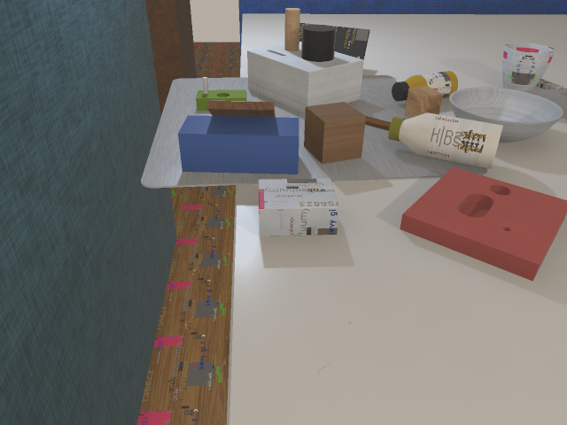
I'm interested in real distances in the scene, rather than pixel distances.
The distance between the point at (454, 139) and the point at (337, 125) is 14.0 cm.
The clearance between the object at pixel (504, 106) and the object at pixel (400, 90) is 6.0 cm.
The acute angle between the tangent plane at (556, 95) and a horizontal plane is 1°.
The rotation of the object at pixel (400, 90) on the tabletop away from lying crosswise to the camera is 25°.
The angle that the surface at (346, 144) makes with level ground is 90°.
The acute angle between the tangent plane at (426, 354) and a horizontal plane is 0°.
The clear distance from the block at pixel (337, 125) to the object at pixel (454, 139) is 4.1 cm.
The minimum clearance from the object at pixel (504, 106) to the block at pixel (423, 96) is 1.1 cm.
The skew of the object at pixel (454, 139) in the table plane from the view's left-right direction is 26°.
